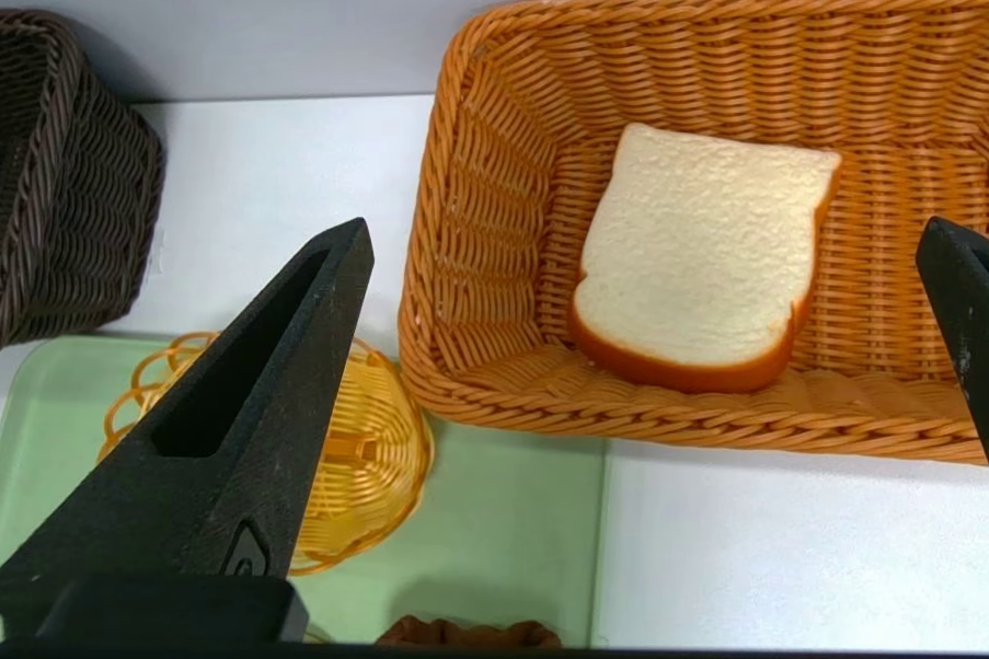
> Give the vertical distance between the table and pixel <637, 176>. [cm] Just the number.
5.2
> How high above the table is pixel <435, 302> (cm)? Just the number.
8.5
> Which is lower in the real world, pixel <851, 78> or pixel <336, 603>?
pixel <336, 603>
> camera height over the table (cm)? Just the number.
37.0
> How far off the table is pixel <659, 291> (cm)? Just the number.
7.3
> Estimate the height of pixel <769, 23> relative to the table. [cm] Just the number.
8.5
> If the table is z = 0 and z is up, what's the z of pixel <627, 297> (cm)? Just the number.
7.5
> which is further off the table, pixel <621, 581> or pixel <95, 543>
pixel <95, 543>
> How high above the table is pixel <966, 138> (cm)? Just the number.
1.9
